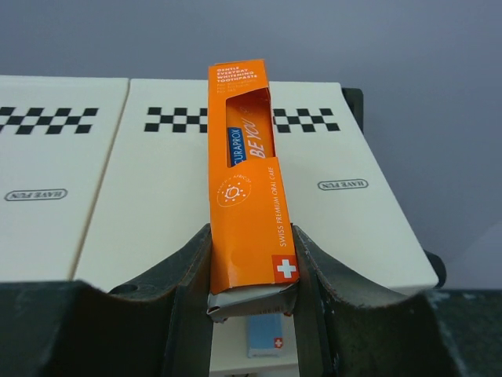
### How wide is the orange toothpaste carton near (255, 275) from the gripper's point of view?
roughly 1.3 inches

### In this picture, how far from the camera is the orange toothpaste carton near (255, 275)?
Roughly 4.2 inches from the viewpoint.

